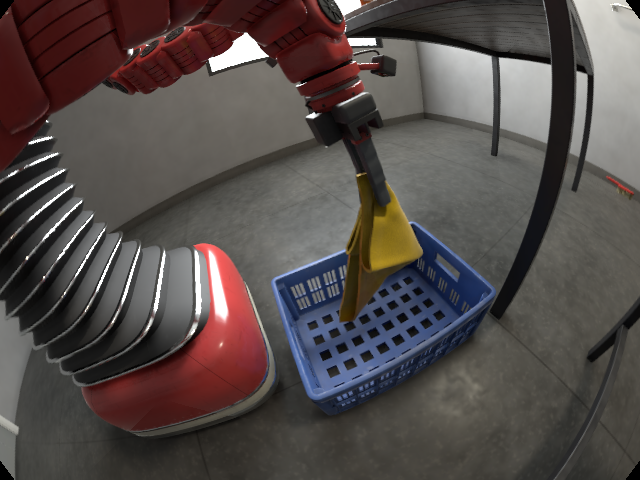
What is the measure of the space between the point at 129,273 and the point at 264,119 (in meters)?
1.669

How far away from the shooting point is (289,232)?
3.194ft

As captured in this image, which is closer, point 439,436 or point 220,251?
point 439,436

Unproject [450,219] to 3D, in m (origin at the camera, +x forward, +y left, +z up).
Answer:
(0.823, -0.514, 0.081)

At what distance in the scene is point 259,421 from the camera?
0.407 metres

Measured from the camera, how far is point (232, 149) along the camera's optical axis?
1.677 metres

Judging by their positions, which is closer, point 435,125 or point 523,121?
point 523,121

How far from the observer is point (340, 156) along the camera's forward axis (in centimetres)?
161.9

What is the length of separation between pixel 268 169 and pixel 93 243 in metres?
1.511

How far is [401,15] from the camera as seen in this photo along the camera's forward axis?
32.8cm

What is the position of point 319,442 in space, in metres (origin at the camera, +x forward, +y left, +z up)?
(0.355, 0.001, -0.416)

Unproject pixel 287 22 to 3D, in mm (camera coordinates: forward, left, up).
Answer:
(137, 28, 185)

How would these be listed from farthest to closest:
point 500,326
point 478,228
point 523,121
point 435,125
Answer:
point 435,125 > point 523,121 > point 478,228 > point 500,326

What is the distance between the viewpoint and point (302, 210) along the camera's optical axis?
109.7cm

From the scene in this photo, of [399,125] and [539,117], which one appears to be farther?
[399,125]

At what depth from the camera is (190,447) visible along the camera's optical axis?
34.6 centimetres

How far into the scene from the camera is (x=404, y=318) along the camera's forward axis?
556 mm

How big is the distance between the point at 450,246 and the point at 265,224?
0.789 meters

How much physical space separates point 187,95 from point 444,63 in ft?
7.800

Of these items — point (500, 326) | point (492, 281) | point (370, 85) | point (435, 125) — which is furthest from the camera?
point (435, 125)

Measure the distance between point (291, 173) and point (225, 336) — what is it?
1.328 meters

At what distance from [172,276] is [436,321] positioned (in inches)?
24.81

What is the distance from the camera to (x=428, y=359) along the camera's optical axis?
0.412m
